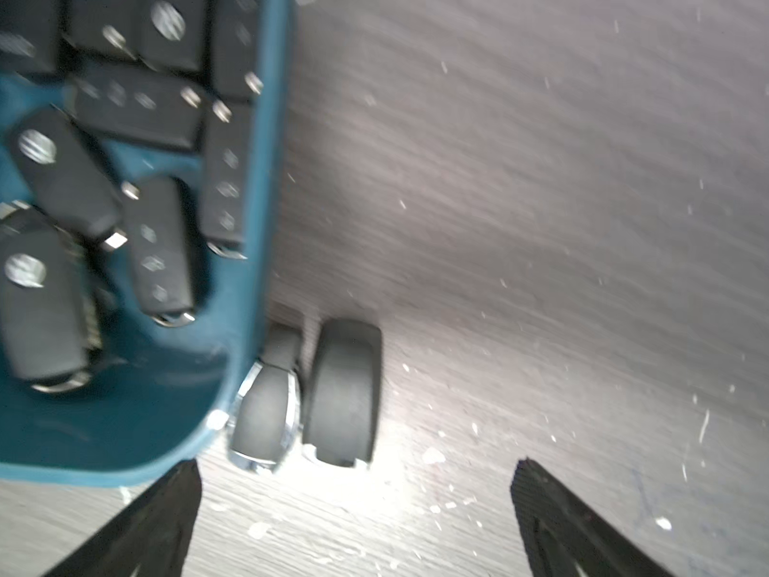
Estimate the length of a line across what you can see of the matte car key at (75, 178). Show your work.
Physical size ≈ 3.2 cm
Opposite edges: (37, 204), (98, 164)
Apparent size = √((98 - 37)² + (204 - 164)²) = 73 px
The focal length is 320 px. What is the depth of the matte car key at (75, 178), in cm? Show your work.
Distance from the camera = focal length · physical size / apparent size = 320 · 3.2 / 73 = 14.0 cm
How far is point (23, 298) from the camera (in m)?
0.135
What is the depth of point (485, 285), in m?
0.173
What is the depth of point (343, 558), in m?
0.181
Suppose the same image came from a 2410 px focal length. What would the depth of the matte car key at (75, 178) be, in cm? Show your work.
Distance from the camera = focal length · physical size / apparent size = 2410 · 3.2 / 73 = 105.6 cm
